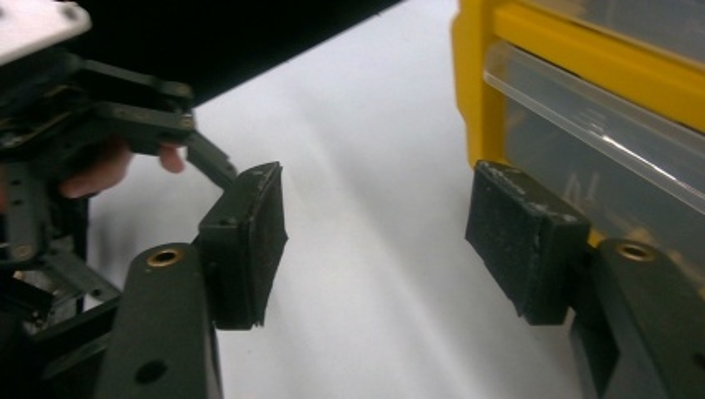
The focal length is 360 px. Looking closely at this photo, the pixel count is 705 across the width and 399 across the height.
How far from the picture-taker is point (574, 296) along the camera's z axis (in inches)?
3.06

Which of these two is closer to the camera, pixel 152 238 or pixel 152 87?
pixel 152 87

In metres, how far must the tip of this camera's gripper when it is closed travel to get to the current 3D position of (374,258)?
0.125

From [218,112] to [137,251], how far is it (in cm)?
17.5

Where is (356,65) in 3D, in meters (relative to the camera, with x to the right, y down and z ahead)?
(0.005, -0.140, 0.379)

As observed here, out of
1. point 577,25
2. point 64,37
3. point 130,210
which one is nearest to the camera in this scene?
point 577,25

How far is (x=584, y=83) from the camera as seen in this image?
5.15 inches

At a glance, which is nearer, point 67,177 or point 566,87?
point 566,87

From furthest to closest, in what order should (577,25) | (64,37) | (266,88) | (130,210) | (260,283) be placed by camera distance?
(266,88) → (130,210) → (64,37) → (577,25) → (260,283)

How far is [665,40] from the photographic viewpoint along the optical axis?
10.5 cm

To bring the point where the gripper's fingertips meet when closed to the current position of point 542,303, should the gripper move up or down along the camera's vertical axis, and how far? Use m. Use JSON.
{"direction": "down", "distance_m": 0.017}

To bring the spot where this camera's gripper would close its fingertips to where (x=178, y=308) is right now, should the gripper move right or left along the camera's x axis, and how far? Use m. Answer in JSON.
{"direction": "left", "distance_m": 0.037}

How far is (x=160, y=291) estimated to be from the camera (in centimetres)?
6.3

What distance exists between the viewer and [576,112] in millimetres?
134

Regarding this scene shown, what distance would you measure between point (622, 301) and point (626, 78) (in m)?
0.088

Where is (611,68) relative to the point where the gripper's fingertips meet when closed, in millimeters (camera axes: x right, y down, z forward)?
(76, -49, 5)

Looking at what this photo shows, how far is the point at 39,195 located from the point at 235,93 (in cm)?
27.1

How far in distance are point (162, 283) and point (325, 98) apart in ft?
1.033

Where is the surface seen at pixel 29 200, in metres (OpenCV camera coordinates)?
(-0.147, 0.000, 0.164)

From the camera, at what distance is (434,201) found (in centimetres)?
24.7

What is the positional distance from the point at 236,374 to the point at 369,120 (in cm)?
22.0

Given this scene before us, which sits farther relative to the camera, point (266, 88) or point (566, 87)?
point (266, 88)

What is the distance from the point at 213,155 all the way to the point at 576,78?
0.584 feet

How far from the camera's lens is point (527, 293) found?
0.082 metres

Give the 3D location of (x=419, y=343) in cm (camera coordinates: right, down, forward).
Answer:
(3.6, 7.7, 19.3)

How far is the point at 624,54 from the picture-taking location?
0.372 ft

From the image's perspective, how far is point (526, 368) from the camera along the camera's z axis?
17.2cm
